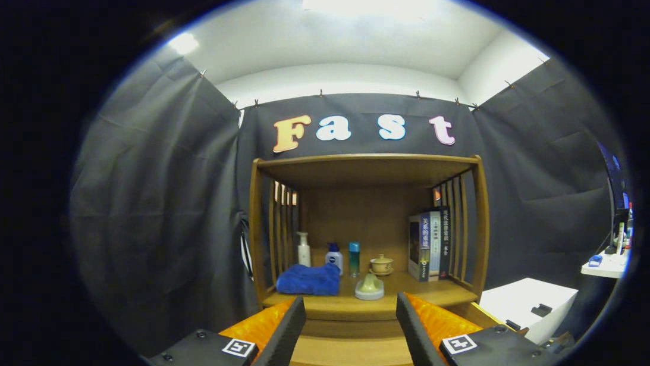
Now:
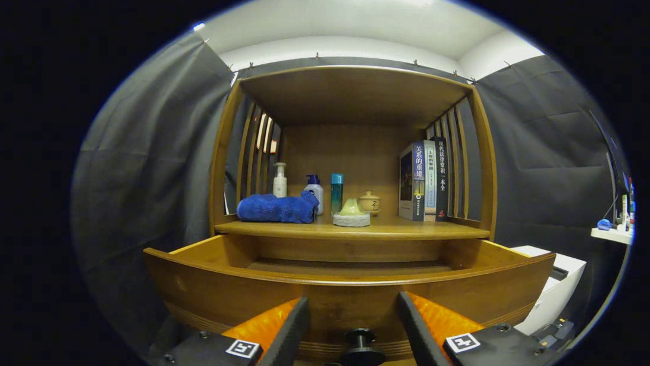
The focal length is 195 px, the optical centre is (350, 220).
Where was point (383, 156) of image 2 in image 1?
[394, 216]
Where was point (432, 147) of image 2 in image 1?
[437, 218]
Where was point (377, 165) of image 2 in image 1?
[388, 226]
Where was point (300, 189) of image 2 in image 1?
[322, 255]
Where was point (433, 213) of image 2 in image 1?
[436, 275]
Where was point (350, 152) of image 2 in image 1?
[364, 216]
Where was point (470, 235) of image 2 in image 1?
[461, 301]
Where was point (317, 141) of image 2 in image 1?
[333, 206]
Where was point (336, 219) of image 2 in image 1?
[358, 294]
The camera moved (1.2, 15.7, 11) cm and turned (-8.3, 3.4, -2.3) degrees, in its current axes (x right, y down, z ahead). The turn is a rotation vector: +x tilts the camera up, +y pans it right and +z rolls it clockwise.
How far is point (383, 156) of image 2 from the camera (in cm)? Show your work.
Match in image 1: (394, 216)
Lens distortion: too large to triangulate
Estimated depth ~ 68.5 cm
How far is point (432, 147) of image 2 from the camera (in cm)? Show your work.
Match in image 1: (437, 218)
Lens distortion: too large to triangulate
Estimated depth ~ 49.7 cm
